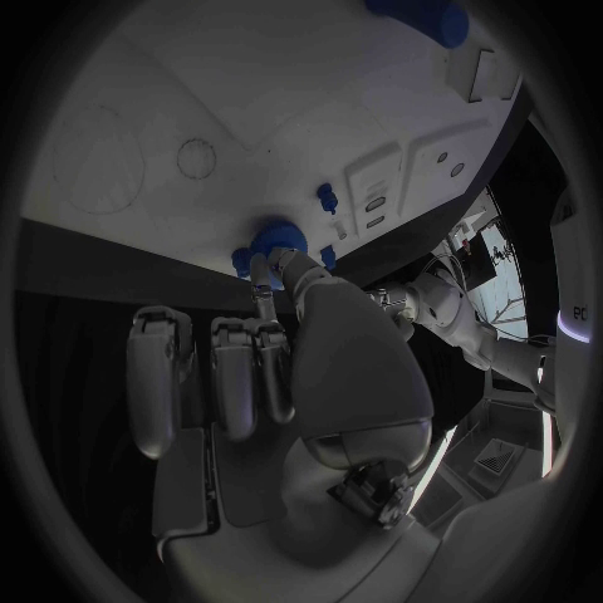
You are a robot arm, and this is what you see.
**Question:** How far is the point at (400,256) from where the picture was taken?
**Answer:** 0.427 meters.

**Question:** If I'm looking through this camera, how far away is the point at (241,195)?
**Answer:** 0.110 meters.

**Question:** Tell me how far into the scene the point at (148,231) sits, measured from the camera.
**Answer:** 0.094 meters.

**Question:** i need the depth for the point at (390,148)
**Answer:** 0.103 meters.

**Question:** Camera-to-point at (377,259) range?
**Answer:** 0.376 meters.

**Question:** Estimate how far from the lens the point at (190,197) is.
**Answer:** 0.092 meters.

**Question:** I want to know how far the point at (346,168) is from the camera.
**Answer:** 0.118 meters.

**Question:** Estimate the true distance between the point at (190,197) and the point at (148,231).
**Answer:** 0.042 meters.

